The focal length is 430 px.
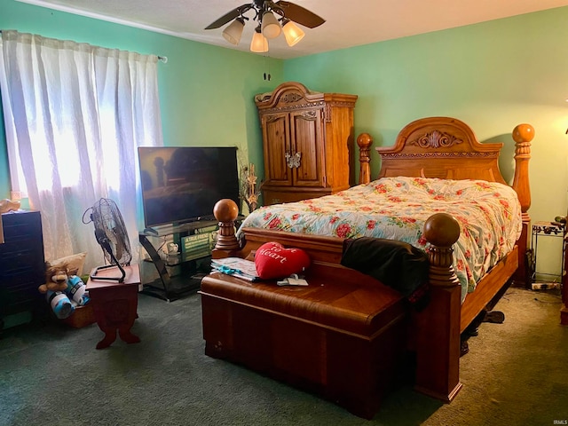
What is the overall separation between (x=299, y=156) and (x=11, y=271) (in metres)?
2.96

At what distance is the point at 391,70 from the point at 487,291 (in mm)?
2679

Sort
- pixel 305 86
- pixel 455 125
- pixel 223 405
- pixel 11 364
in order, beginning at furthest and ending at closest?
1. pixel 305 86
2. pixel 455 125
3. pixel 11 364
4. pixel 223 405

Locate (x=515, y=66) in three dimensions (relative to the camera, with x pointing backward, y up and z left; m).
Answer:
(-3.90, 1.33, -2.09)

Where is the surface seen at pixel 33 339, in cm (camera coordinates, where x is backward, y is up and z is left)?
(-299, -88, 173)

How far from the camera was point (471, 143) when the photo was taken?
409 centimetres

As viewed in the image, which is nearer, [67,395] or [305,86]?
[67,395]

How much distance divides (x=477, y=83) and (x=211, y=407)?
370 centimetres

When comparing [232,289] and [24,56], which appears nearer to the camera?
[232,289]

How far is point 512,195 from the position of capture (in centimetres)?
368

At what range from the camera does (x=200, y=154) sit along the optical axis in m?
4.20

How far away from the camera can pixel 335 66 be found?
197 inches

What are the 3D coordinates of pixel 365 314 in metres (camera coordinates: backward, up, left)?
(-1.96, -0.46, -0.37)

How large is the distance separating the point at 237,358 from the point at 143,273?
1919 millimetres

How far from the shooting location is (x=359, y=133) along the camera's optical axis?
4.97 meters

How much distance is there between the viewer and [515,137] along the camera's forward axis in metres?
3.82

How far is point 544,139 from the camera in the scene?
3838 mm

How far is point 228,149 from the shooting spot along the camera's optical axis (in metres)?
4.48

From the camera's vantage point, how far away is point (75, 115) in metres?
3.42

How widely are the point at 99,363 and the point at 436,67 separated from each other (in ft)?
13.0

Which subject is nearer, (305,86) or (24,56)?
(24,56)

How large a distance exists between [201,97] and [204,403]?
10.6ft

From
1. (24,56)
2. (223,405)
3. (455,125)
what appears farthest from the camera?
(455,125)
